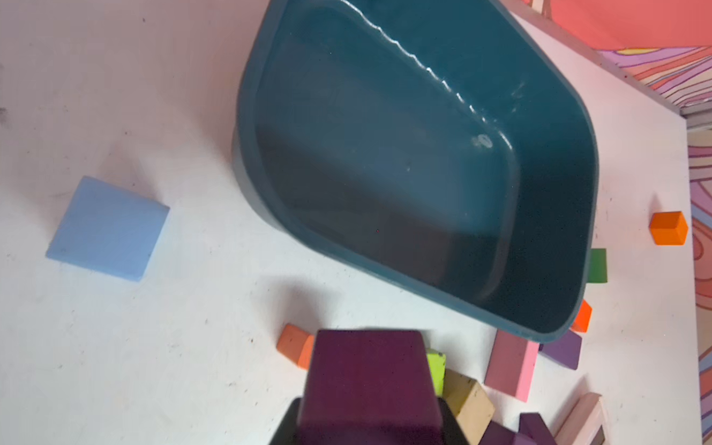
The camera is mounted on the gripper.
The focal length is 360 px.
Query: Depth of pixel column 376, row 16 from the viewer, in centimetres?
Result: 22.6 centimetres
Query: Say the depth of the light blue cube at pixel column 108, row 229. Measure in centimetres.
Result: 13.3 centimetres
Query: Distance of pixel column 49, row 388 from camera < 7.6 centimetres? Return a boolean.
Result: False
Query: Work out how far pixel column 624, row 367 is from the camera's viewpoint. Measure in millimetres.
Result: 396 millimetres
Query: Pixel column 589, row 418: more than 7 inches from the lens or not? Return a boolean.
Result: True
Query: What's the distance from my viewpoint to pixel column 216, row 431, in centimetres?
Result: 17.7 centimetres
